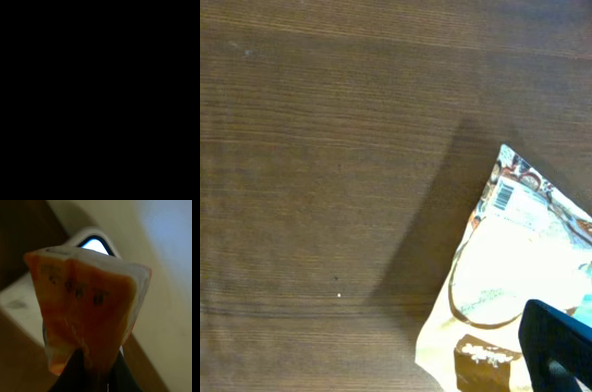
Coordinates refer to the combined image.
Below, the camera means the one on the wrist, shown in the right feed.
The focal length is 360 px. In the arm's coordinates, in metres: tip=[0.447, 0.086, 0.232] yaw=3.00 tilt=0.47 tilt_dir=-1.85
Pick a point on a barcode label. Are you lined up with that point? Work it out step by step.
Barcode label: pixel (501, 196)
Spot straight below the gripper: (329, 233)
Error right in the picture ≈ 0.155 m
Error up in the picture ≈ 0.036 m
Picture right, in the arm's axes = (cos(yaw), sin(yaw)) = (cos(3.00), sin(3.00)) = (-0.990, 0.141)
Picture up, in the arm's axes = (-sin(yaw), cos(yaw)) = (-0.141, -0.990)
Move = error right × picture right + error up × picture up = 0.155 × (-0.990, 0.141) + 0.036 × (-0.141, -0.990) = (-0.159, -0.014) m
Target = tip + move = (0.447, 0.086) + (-0.159, -0.014) = (0.288, 0.072) m
Distance to move = √((-0.159)² + (-0.014)²) = 0.160 m
Lined up (within 0.02 m)? 0.160 ≥ 0.02, so no
